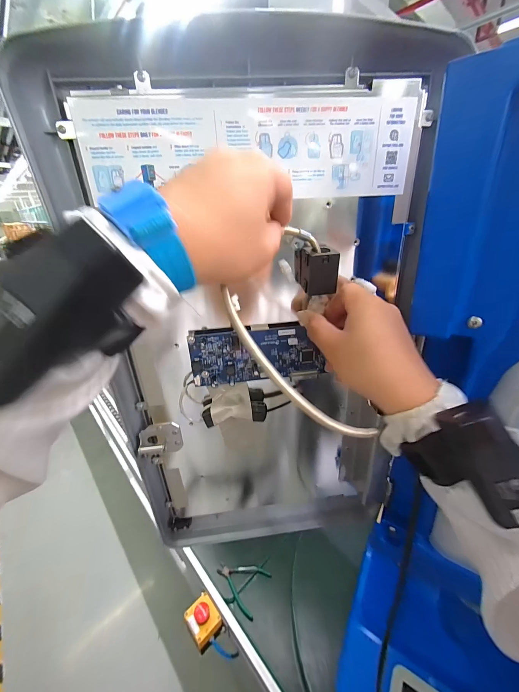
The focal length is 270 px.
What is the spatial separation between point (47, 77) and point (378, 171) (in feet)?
0.964

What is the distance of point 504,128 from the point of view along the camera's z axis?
0.587 feet

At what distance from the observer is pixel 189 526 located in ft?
1.541

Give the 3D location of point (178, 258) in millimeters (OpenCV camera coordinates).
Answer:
(-44, -48, 145)

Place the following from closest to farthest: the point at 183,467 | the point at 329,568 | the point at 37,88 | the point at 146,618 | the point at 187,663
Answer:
the point at 37,88 < the point at 183,467 < the point at 329,568 < the point at 187,663 < the point at 146,618

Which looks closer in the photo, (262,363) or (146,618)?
(262,363)

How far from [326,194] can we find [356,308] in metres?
0.116

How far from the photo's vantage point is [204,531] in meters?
0.473

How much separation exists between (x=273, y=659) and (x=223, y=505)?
1.095ft

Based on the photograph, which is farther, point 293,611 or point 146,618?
point 146,618

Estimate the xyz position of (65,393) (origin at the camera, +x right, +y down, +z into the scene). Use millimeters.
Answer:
(-99, 23, 141)

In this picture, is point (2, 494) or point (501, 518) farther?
point (501, 518)

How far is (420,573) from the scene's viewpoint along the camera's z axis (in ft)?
1.919

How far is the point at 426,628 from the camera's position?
0.562 metres

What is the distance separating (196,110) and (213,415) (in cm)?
30.7

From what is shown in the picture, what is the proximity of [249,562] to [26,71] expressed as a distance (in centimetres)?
105.2

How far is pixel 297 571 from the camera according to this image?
0.802m

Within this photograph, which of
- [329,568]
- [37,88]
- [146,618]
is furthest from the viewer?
[146,618]

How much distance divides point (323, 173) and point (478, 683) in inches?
32.55

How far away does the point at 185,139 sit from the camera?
227 millimetres

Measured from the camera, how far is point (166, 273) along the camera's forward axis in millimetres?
144

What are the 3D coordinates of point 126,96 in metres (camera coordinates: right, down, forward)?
(-0.111, -0.208, 0.216)

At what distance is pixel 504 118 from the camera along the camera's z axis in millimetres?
177
